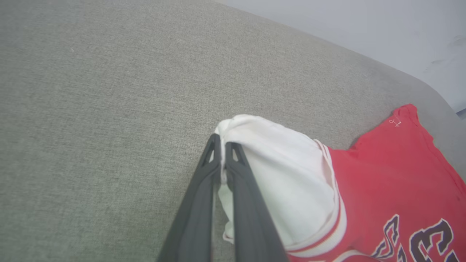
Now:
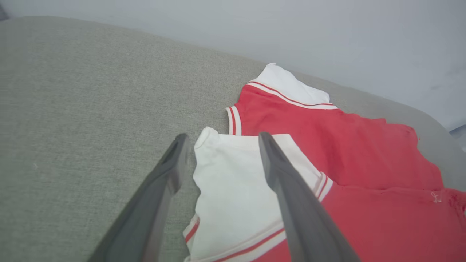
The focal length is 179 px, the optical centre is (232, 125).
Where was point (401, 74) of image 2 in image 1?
[401, 43]
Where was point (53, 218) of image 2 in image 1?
[85, 81]
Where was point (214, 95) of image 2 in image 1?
[217, 27]
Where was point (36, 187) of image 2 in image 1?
[72, 63]
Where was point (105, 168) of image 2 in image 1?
[126, 58]
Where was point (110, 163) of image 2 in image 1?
[129, 56]
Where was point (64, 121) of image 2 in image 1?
[93, 27]
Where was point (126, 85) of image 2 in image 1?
[142, 11]
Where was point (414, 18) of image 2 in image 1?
out of view
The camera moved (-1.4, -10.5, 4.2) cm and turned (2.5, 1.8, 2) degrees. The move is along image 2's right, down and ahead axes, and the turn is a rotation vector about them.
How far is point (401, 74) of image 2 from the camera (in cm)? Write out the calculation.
Match in image 1: (401, 43)
Lens distortion: too large to triangulate
Depth ≈ 58.5 cm
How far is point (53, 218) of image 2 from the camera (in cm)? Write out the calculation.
Match in image 1: (85, 81)
Lens distortion: too large to triangulate
Depth ≈ 13.3 cm
